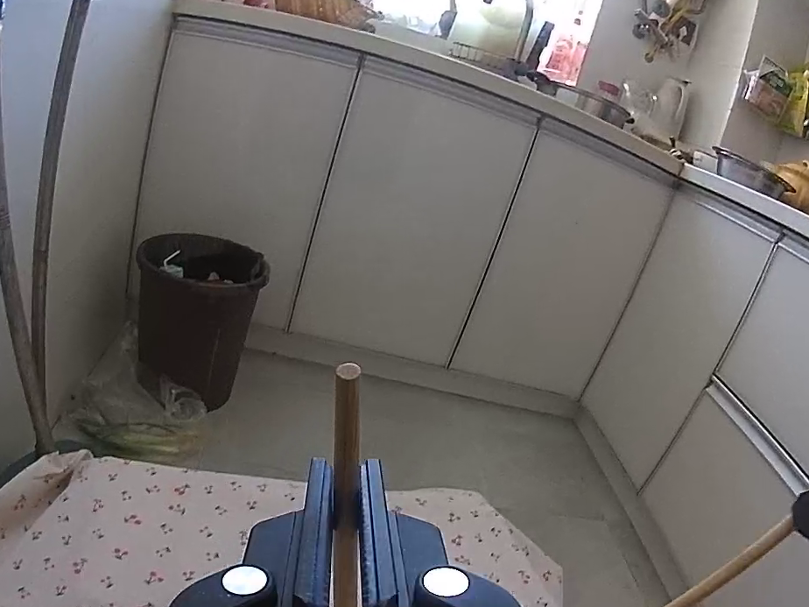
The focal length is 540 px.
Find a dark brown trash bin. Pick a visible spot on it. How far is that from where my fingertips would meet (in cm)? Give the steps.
Where the fingertips would meet: pixel (347, 485), depth ~ 13.1 cm
Dark brown trash bin: pixel (195, 320), depth ~ 92.5 cm
Forward = object depth - fingertip depth = 92.5 - 13.1 = 79.4 cm
Right of the fingertips ~ -26.9 cm
Down from the fingertips ~ -7.7 cm
Straight-line distance = sqrt(forward**2 + right**2 + down**2) = sqrt(79.4**2 + (-26.9)**2 + (-7.7)**2) = 84.2 cm
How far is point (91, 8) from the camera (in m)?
0.585
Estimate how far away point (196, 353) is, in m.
0.963
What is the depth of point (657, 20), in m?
1.305
